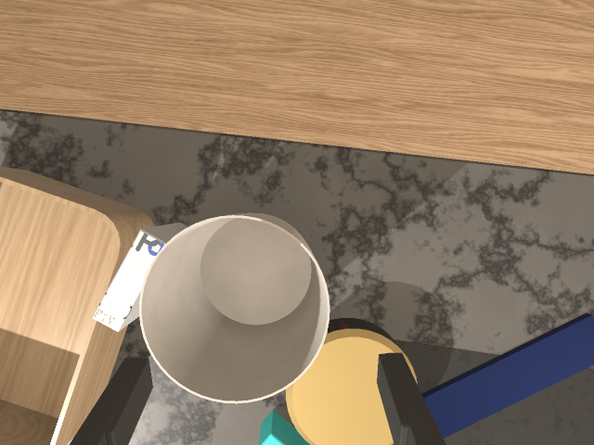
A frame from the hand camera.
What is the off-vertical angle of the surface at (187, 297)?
1°
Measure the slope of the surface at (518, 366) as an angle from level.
0°
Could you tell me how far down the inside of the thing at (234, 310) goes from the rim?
111 mm
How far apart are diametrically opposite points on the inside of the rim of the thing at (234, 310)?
80 mm
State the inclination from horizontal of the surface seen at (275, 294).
0°
